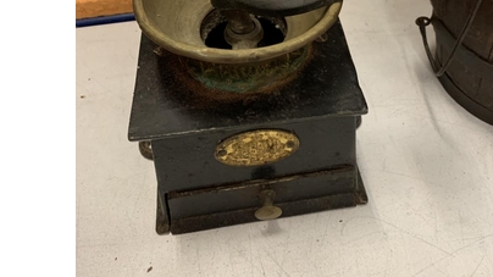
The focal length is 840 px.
Question: Let me know the depth of the oval brass label seen at (256, 148). Measure in centimetres. Leave out the unit.
Answer: 49.2

Question: How far away from the viewer does pixel (391, 54) sit, in centimetres? Leave out the unit.
Answer: 66.3

Question: If you stretched a string from the oval brass label seen at (256, 148) straight to pixel (424, 126), how long would it be, in centimetres? Leave out the unit.
Answer: 15.5

Question: Please estimate how far pixel (371, 17) lies from pixel (332, 67). Measure in centimetres. Leave out the unit.
Answer: 20.2

